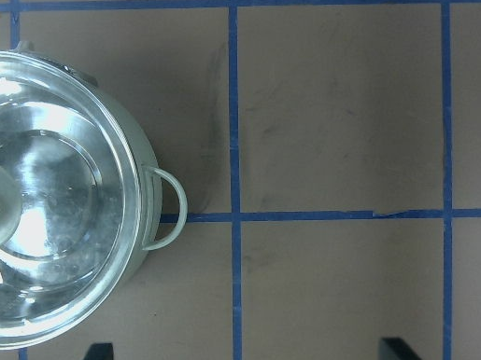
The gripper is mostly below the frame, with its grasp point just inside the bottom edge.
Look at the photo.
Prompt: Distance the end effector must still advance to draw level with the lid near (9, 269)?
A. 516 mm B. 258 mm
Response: B

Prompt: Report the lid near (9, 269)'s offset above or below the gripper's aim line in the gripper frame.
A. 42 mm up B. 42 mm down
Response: B

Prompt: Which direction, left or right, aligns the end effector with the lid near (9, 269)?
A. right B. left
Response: B

